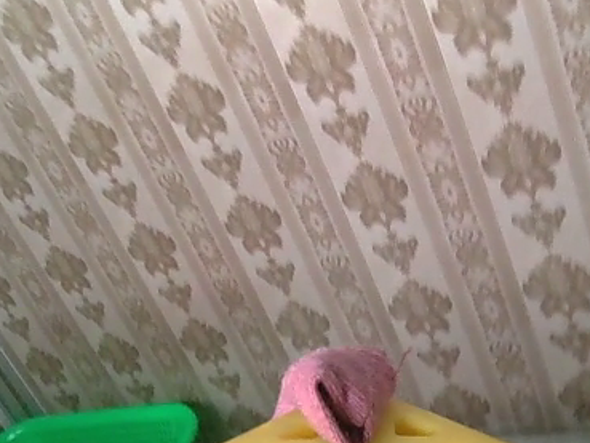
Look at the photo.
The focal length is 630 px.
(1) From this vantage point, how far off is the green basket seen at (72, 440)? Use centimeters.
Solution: The camera is 89.6 cm from the green basket seen at (72, 440).
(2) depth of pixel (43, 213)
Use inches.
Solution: Pixel (43, 213) sits about 30.2 in away.
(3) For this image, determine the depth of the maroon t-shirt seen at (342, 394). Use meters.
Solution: Roughly 0.082 m.
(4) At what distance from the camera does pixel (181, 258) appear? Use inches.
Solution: The depth is 28.5 in.
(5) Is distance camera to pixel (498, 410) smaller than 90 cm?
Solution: yes
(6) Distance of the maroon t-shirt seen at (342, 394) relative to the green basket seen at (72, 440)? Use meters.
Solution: 0.914 m or so.
